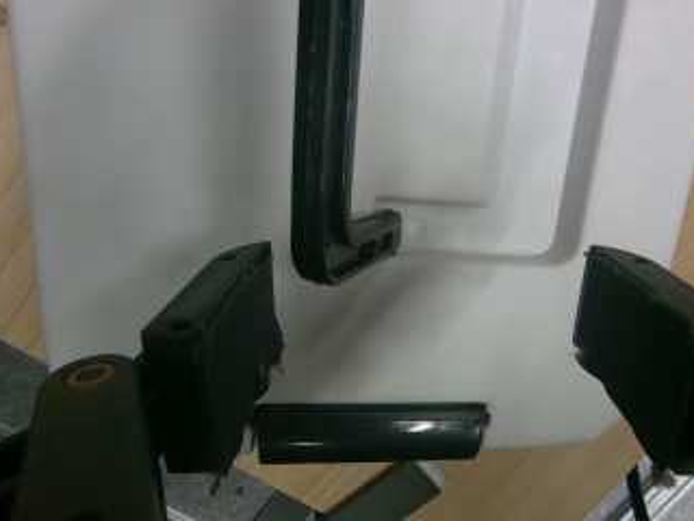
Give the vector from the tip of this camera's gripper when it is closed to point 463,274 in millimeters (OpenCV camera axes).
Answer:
(14, -4, 17)

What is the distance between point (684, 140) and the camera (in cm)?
12.3

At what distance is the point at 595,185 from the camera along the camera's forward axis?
0.411 ft

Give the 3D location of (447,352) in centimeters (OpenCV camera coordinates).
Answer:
(2.9, 2.7, 13.5)

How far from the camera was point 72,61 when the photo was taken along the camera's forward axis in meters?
0.111

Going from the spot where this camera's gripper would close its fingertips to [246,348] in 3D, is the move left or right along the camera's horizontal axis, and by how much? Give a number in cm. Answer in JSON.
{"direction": "left", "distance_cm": 3.6}

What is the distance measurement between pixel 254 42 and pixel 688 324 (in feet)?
0.347

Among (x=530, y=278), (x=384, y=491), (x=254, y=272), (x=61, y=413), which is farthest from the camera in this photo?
(x=384, y=491)

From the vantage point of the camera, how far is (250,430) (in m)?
0.136

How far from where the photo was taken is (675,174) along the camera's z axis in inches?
4.94

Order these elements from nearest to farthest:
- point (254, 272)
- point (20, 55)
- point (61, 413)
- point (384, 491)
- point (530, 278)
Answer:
point (61, 413)
point (254, 272)
point (20, 55)
point (530, 278)
point (384, 491)

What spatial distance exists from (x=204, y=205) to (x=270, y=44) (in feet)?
0.138

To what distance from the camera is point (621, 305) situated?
82mm

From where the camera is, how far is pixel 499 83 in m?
0.119

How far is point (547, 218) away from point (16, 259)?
15.5 centimetres

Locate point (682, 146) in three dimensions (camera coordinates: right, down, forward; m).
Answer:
(0.094, -0.032, 0.124)

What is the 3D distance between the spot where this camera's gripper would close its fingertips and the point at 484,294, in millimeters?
28

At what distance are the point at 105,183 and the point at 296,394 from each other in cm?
7.4

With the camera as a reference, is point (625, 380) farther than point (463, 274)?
No

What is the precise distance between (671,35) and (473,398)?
0.113 m

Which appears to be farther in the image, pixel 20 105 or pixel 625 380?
pixel 20 105

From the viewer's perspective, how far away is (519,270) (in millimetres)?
130

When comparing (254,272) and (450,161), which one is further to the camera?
(450,161)

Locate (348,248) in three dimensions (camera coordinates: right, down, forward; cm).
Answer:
(0.0, -0.2, 9.6)

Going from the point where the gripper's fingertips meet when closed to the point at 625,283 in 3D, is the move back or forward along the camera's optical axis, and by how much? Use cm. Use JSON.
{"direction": "back", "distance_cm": 3.2}

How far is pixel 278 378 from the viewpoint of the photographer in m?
0.134

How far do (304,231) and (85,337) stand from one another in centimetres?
8.0
